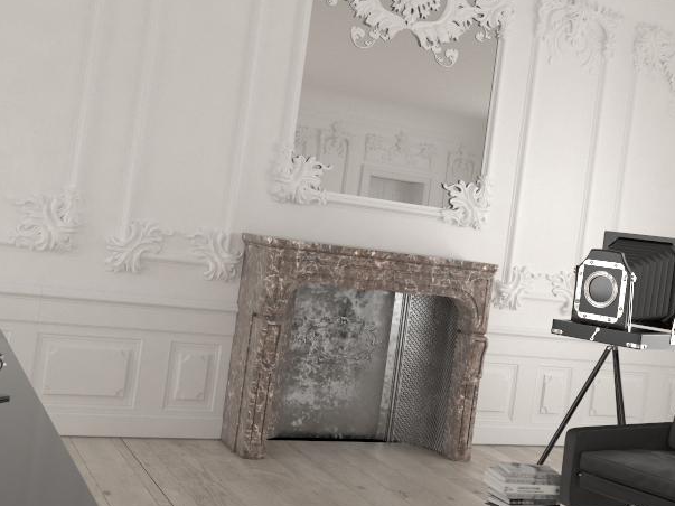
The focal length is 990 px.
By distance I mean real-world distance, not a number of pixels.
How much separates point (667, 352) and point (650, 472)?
11.3 feet

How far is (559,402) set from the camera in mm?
6937

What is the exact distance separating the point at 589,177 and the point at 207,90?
2.79m

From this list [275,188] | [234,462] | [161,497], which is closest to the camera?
[161,497]

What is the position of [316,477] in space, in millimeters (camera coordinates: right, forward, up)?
(-109, 5386, -1202)

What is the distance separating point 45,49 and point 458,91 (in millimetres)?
2569

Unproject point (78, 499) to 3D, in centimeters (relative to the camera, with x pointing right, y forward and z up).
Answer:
(-39, 158, -38)

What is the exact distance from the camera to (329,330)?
6.37 metres

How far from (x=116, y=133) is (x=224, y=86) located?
680 mm

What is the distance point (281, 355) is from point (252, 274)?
0.67 metres

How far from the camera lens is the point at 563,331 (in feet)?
16.8

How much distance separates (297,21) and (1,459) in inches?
182

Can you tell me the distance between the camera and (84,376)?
18.7 ft

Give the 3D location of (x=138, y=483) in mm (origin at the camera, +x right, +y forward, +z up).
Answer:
(-953, 4921, -1106)

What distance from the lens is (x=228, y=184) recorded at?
19.5 feet

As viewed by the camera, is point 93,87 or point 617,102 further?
point 617,102

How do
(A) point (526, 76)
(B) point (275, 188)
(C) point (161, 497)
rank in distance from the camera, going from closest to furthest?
(C) point (161, 497) < (B) point (275, 188) < (A) point (526, 76)

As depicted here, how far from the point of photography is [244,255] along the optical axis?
5.98 meters

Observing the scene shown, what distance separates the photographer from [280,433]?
6296 millimetres

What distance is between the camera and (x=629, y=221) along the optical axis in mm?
7087

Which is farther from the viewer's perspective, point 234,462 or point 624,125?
point 624,125

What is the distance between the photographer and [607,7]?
6.88 m

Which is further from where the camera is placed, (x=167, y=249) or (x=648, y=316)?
(x=167, y=249)
